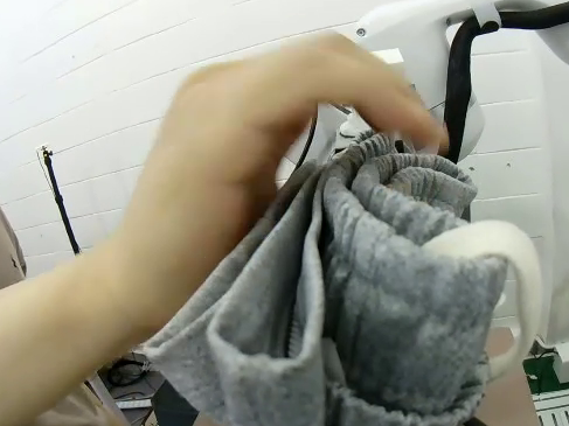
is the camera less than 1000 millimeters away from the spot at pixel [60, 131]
No.
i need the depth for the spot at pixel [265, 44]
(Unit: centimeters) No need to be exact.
163
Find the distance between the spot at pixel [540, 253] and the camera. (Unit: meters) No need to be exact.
1.55
